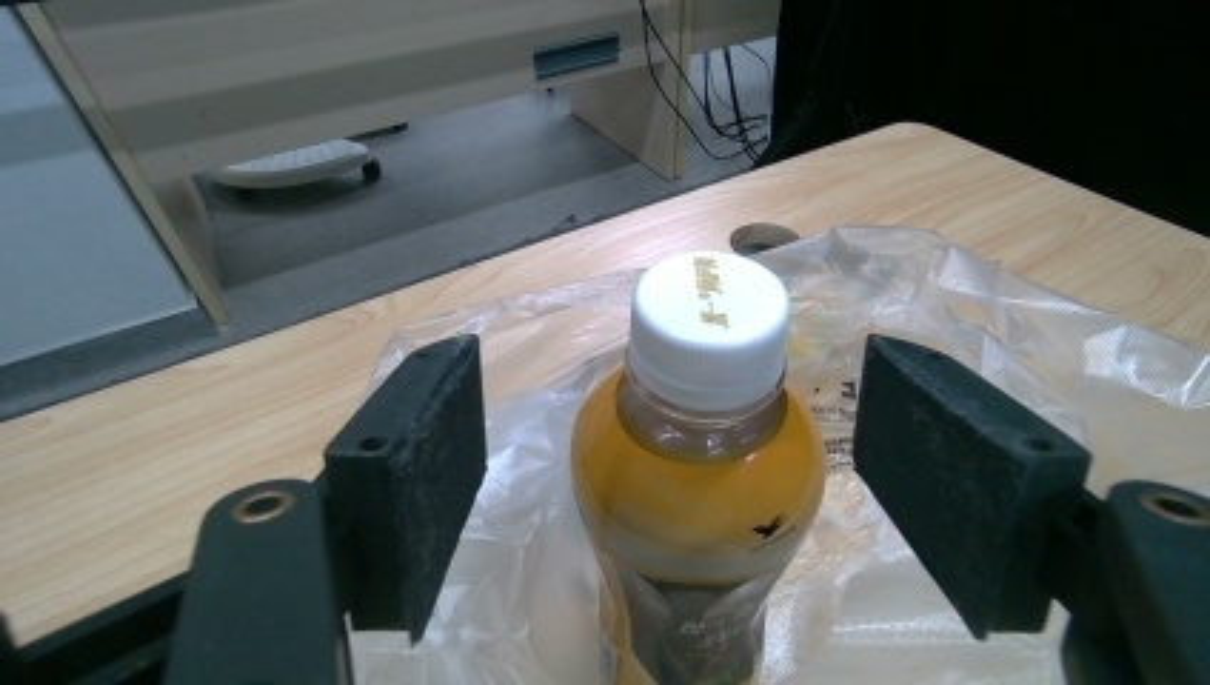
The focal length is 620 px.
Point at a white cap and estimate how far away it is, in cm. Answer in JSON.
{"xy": [712, 301], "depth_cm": 11.4}
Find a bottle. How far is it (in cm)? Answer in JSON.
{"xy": [700, 469], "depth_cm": 12.2}
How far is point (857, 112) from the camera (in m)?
1.39
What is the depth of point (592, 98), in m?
1.91
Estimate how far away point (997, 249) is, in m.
0.41
